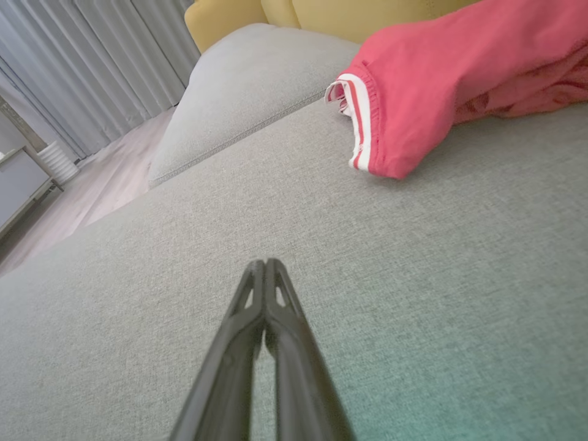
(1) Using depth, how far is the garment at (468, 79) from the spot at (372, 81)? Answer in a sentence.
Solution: I get 2.6 in.
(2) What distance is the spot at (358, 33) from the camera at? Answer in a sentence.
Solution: It's 29.8 in away.
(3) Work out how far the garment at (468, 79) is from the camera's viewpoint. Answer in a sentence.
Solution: It's about 7.4 in away.
